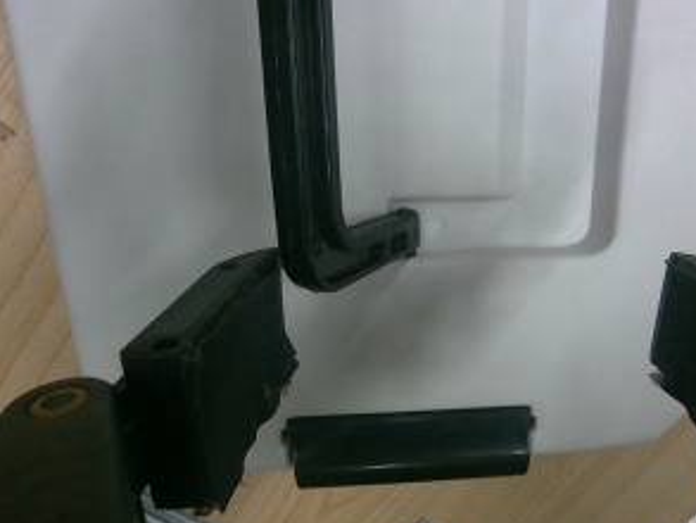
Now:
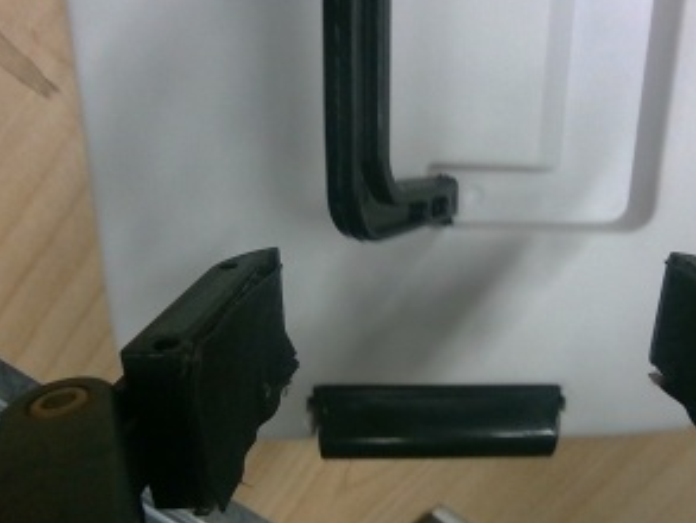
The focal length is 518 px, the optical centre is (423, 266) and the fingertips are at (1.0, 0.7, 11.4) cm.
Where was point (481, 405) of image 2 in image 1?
[453, 429]
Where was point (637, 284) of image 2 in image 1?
[603, 304]
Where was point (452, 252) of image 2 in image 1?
[418, 282]
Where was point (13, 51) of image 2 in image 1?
out of view
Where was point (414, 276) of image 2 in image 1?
[382, 307]
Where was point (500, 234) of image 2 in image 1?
[465, 261]
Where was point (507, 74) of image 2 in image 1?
[462, 107]
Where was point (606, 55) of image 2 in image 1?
[561, 85]
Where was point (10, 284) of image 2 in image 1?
out of view
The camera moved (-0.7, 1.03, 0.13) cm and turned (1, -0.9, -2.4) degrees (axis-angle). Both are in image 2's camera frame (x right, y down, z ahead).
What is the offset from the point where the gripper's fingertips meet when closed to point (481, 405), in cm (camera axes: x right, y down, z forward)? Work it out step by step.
Match in image 1: (453, 429)
Lens distortion: small
Without the rotation = (453, 429) rotated by (-1, 0.9, 2.4) degrees = (454, 440)
Parallax in y = 440 − 405 = 35 px
Pixels from centre = 440 − 266 = 174 px
Depth = (focal length × move down − pixels from centre × move ahead) ÷ parallax = (518 × 1.03 − 174 × 0.13) ÷ 35 = (533.54 − 22.62) ÷ 35 = 510.92 ÷ 35 = 14.6 cm
Right of the camera = (x − centre x) × depth ÷ focal length = (481 − 423) × 14.6 ÷ 518 = 1.6 cm
Down from the camera = (y − centre y) × depth ÷ focal length = (405 − 266) × 14.6 ÷ 518 = 3.9 cm
From the fingertips = (right, down, depth) − fingertips = (1.6, 3.9, 14.6) − (1.0, 0.7, 11.4) = (0.6, 3.2, 3.2) cm
Between the fingers? no
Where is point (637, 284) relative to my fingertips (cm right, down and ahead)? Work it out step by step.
Match in image 1: (603, 304)
Lens distortion: small
Without the rotation = (603, 304) rotated by (-1, 0.9, 2.4) degrees = (611, 321)
Parallax in y = 321 − 284 = 37 px
Pixels from centre = 321 − 266 = 55 px
Depth = (focal length × move down − pixels from centre × move ahead) ÷ parallax = (518 × 1.03 − 55 × 0.13) ÷ 37 = (533.54 − 7.15) ÷ 37 = 526.39 ÷ 37 = 14.2 cm
Right of the camera = (x − centre x) × depth ÷ focal length = (637 − 423) × 14.2 ÷ 518 = 5.9 cm
Down from the camera = (y − centre y) × depth ÷ focal length = (284 − 266) × 14.2 ÷ 518 = 0.5 cm
From the fingertips = (right, down, depth) − fingertips = (5.9, 0.5, 14.2) − (1.0, 0.7, 11.4) = (4.9, -0.2, 2.8) cm
Between the fingers? no
